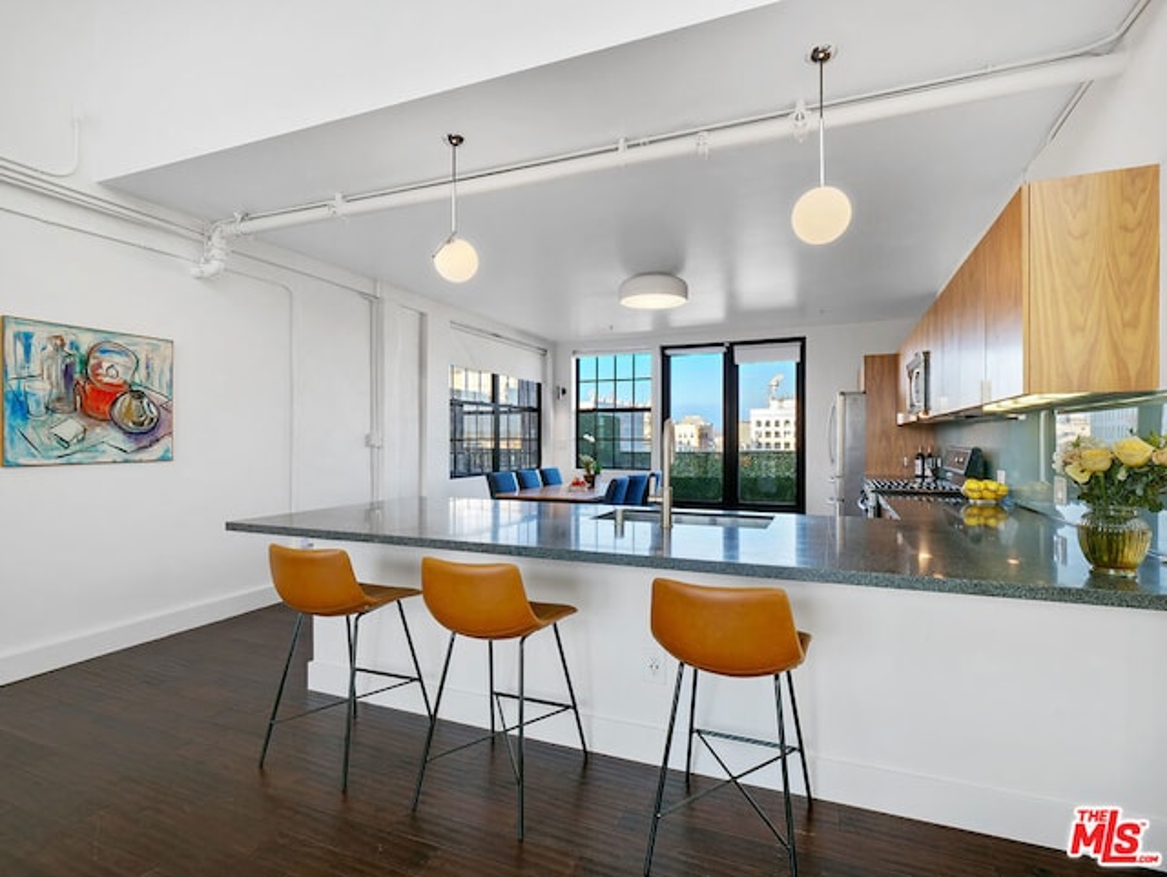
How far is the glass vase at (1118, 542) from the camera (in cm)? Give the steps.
Endpoints: (1077, 539), (1152, 539)
Real span ≈ 21.0 cm
Span in pixels = 1152 − 1077 = 75 px
Focal length ≈ 610 px
Distance = focal length × real span / span in pixels = 610 × 21.0 / 75 = 170.8 cm
